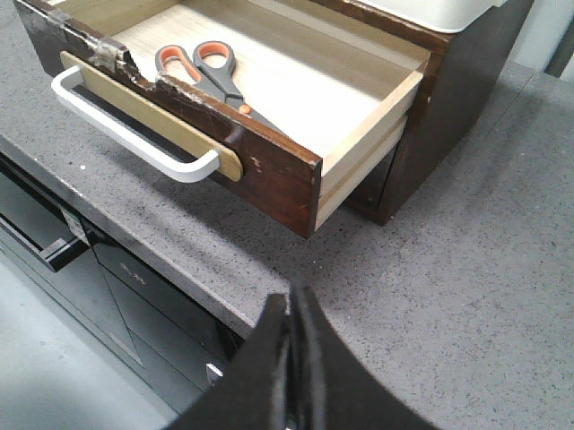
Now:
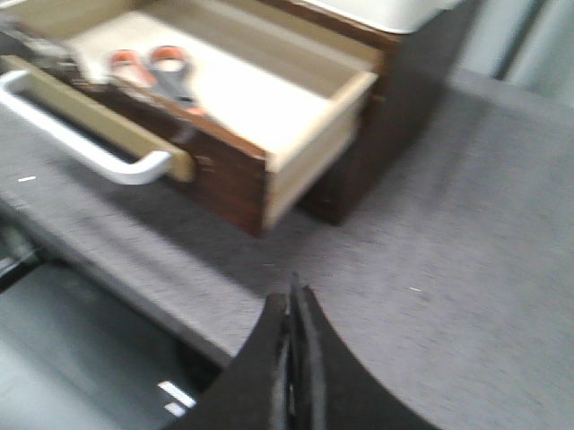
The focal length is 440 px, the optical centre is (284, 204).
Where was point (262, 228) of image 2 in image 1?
[310, 230]
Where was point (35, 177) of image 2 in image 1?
[92, 166]
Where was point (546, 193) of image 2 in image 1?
out of view
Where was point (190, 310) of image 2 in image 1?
[235, 303]
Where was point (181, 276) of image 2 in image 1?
[227, 269]
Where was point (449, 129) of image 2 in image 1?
[503, 127]
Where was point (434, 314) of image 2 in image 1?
[480, 322]
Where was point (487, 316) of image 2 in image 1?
[536, 327]
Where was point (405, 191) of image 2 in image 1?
[454, 192]
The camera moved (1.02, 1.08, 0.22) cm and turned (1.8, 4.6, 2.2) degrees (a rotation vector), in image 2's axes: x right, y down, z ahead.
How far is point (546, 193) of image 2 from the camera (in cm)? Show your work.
Same point in image 1: out of view, so can't triangulate
Estimated depth: about 54.5 cm
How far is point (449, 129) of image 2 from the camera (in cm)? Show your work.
Same point in image 1: (503, 127)
Lens distortion: small
Corrected for the turn = (503, 127) rotated by (-1.8, -4.6, -2.2) degrees = (457, 136)
Disparity in x = 457 - 449 = 8 px, too small to triangulate
Estimated depth: about 62.1 cm
